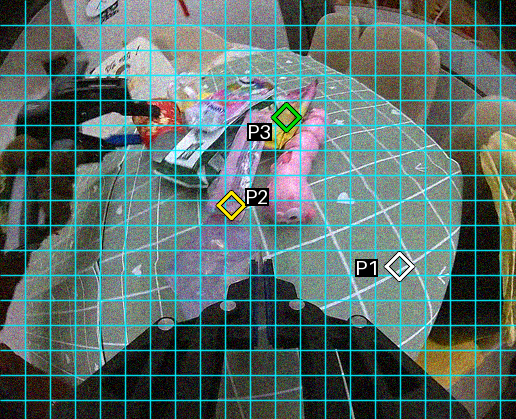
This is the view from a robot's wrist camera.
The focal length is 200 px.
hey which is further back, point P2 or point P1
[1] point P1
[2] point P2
2
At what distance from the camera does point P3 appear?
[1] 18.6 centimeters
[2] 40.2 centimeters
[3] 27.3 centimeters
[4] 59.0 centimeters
1
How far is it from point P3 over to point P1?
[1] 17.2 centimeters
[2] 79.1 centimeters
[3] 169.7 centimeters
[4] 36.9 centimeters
1
